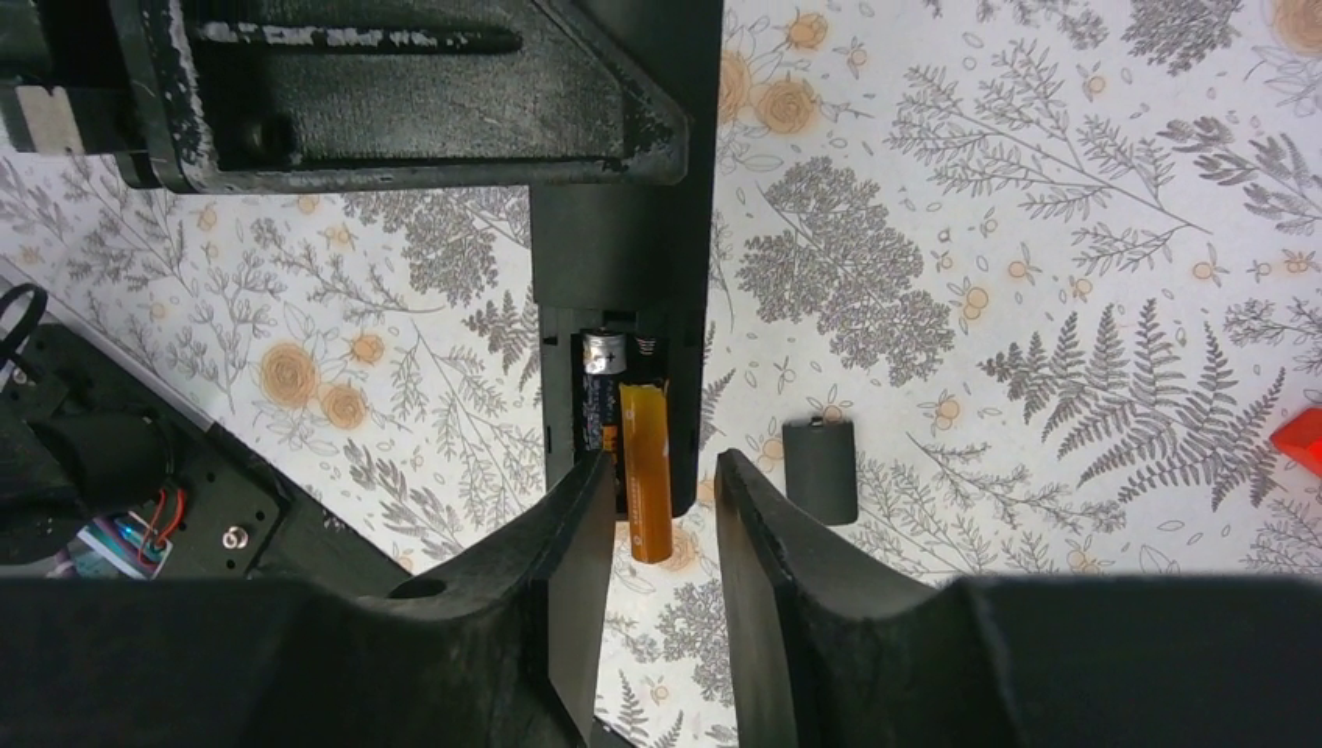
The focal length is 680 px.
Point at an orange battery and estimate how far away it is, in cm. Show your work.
Position in the image: (639, 396)
Edge pixels: (642, 386), (652, 563)
Span in pixels = sqrt((652 - 642)^2 + (563 - 386)^2) = 177 px
True span ≈ 4.2 cm
Distance = focal length * true span / span in pixels = 680 * 4.2 / 177 = 16.1 cm
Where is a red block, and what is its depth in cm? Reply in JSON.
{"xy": [1291, 443], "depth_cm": 33.3}
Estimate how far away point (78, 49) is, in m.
0.098
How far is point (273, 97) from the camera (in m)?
0.112
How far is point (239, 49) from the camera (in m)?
0.105
